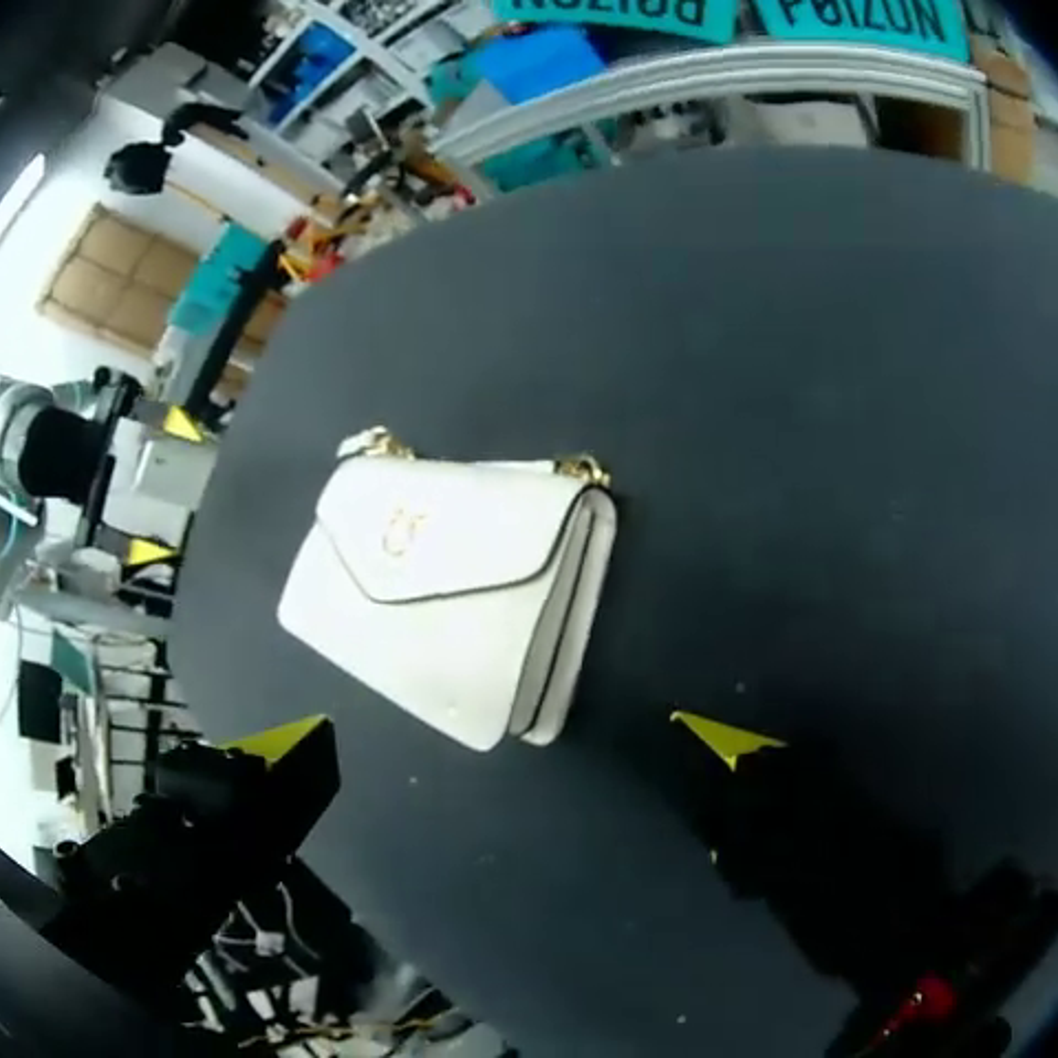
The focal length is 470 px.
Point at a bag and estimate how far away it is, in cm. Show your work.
Pixel: (457, 602)
Endpoints: (405, 711), (488, 462)
Size in pixels = sqrt((488 - 405)^2 + (711 - 462)^2) = 262 px
Actual size ≈ 13.3 cm
Depth = focal length * actual size / size in pixels = 470 * 13.3 / 262 = 23.9 cm
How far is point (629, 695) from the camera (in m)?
0.21
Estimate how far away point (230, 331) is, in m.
1.13
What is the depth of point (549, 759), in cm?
22.5
